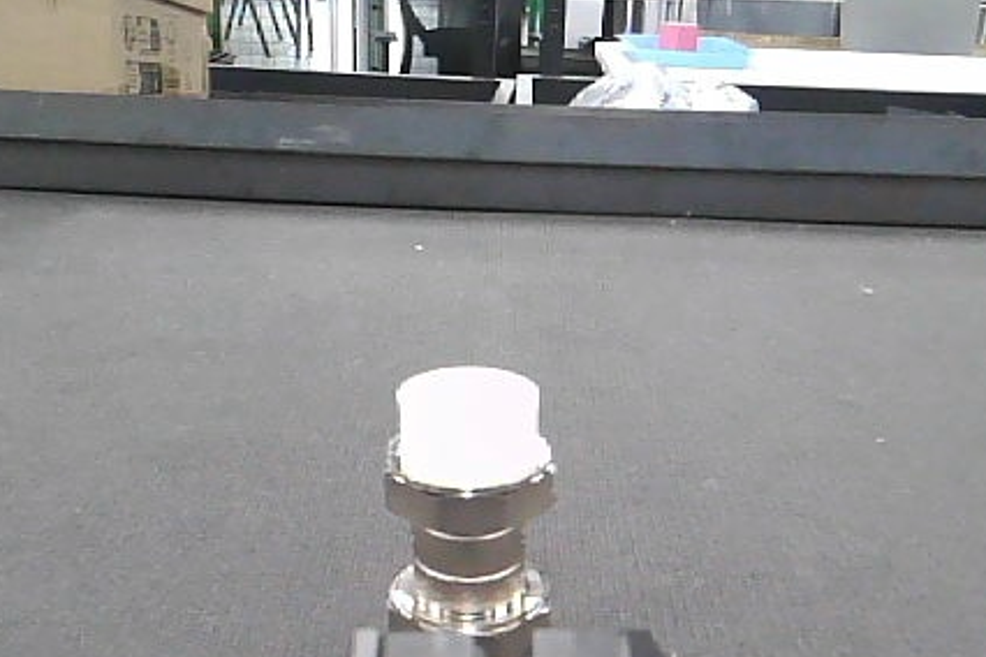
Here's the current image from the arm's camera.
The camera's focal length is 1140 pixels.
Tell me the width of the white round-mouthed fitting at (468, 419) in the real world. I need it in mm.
Roughly 38 millimeters.
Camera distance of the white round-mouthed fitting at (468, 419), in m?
Roughly 0.311 meters.
